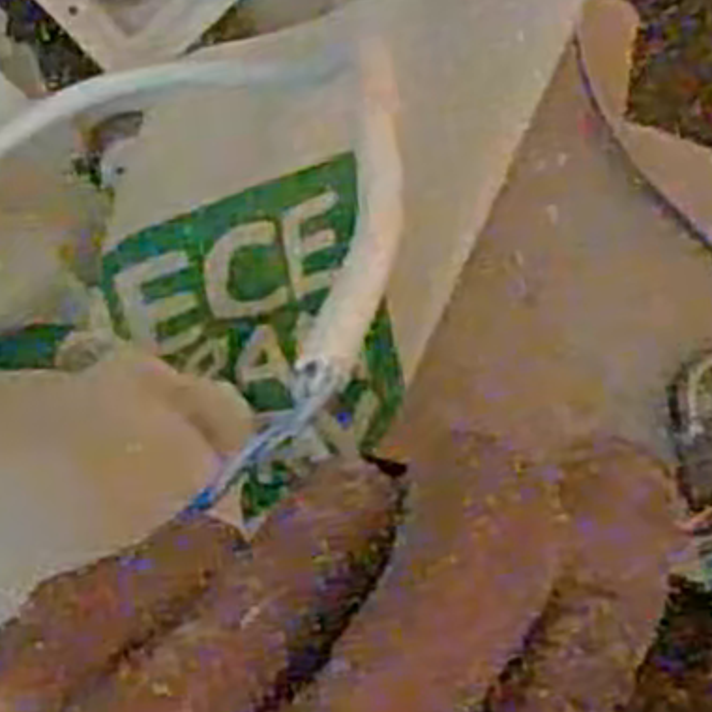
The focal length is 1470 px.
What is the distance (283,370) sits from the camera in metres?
0.545

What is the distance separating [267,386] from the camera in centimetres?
54.5

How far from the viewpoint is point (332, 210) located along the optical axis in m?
0.543

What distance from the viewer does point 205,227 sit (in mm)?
534
